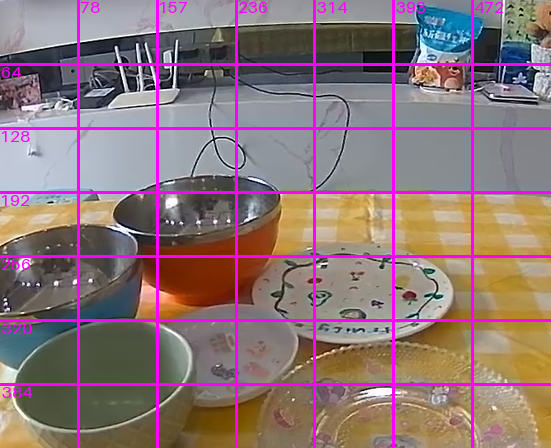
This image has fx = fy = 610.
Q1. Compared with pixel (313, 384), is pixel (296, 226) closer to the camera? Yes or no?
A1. No.

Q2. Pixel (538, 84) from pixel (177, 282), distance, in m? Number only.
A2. 1.62

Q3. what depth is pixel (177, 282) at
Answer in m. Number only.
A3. 0.45

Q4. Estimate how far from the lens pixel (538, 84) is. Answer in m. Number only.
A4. 1.74

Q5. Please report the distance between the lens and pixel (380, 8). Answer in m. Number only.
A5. 1.82

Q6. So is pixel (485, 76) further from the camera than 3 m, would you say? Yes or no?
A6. No.

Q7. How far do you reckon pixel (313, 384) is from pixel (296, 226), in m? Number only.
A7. 0.26

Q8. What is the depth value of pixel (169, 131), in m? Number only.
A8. 1.76

